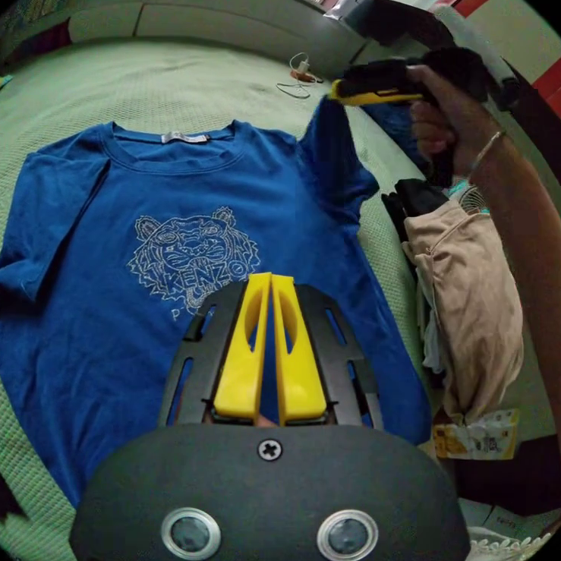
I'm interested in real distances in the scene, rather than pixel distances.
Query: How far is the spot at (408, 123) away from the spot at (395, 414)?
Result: about 175.1 centimeters
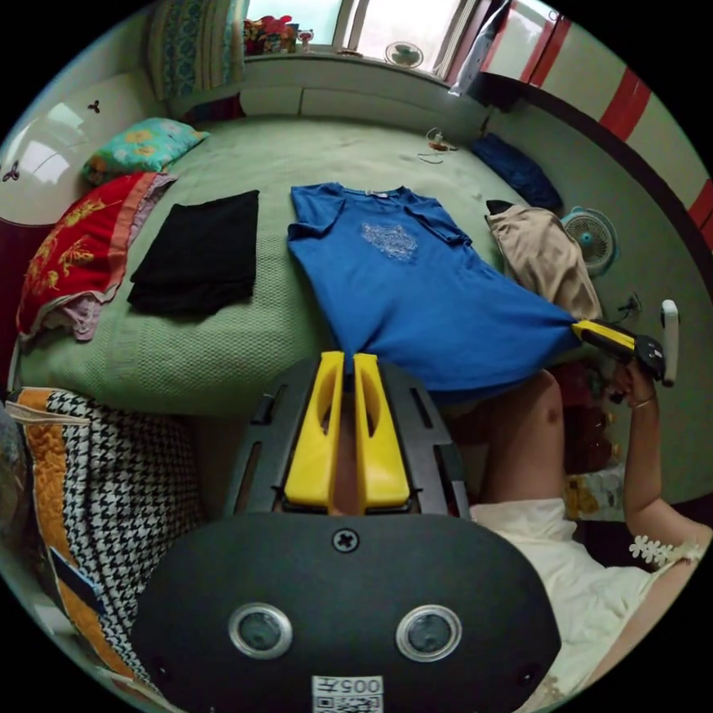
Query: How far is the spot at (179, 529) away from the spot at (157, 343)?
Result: about 71.9 centimeters
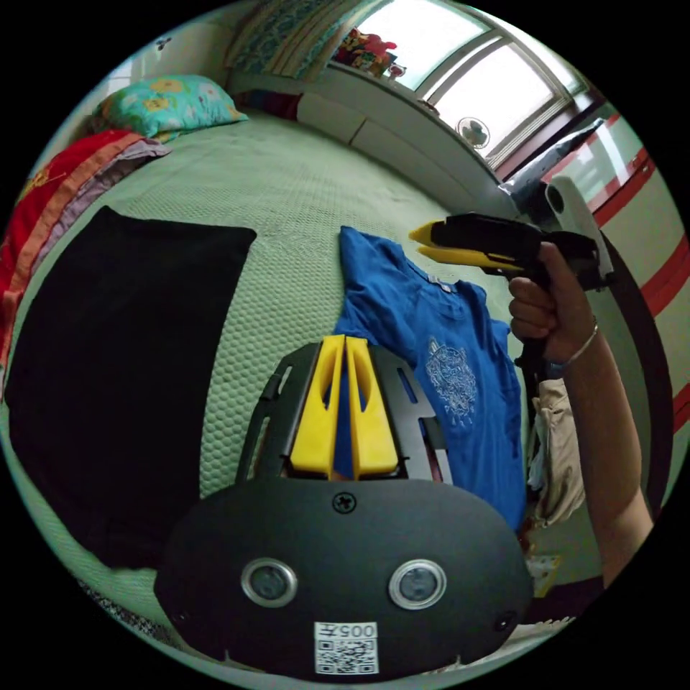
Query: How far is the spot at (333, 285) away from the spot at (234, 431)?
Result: about 25.8 centimeters
